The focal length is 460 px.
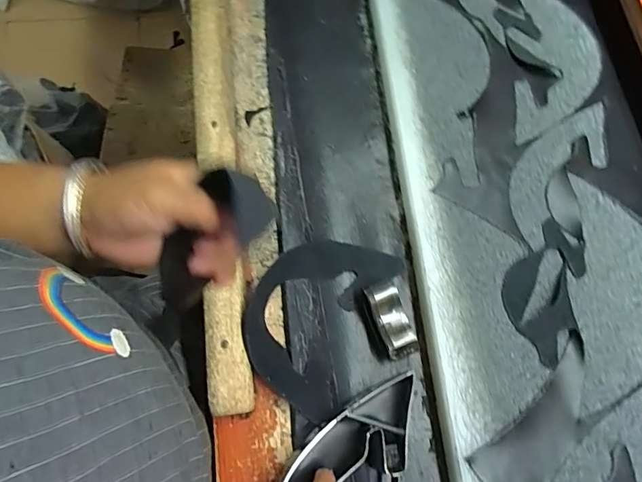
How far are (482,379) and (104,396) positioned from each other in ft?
1.144

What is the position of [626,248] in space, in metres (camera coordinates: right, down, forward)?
(0.331, 0.008, 0.494)

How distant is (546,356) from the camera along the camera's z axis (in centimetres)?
45.1

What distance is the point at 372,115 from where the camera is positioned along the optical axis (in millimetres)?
574

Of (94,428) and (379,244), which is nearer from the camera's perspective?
(94,428)

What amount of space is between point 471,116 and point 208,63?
1.012 feet

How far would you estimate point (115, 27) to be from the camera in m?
1.876

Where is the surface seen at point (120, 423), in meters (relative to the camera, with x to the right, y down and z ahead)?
(-0.099, 0.090, 0.225)

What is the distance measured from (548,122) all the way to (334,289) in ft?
1.061

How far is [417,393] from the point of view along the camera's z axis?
467 mm

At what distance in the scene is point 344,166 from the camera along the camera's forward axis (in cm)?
54.2

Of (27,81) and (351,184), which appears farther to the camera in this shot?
(27,81)

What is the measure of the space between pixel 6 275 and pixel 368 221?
0.365m

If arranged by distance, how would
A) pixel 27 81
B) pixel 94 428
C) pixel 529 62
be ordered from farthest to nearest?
pixel 27 81, pixel 529 62, pixel 94 428

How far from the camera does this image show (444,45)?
0.560 meters

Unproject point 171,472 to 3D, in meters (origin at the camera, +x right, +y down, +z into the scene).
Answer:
(-0.080, 0.124, 0.245)

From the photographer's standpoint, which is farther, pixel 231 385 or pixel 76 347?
pixel 231 385

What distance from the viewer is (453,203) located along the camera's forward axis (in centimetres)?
50.0

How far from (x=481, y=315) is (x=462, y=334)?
0.029 meters

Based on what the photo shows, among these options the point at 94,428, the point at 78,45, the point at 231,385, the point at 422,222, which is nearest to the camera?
the point at 94,428

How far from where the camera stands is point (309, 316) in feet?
1.533

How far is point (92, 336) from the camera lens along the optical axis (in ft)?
0.773

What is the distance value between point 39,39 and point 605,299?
2074 mm
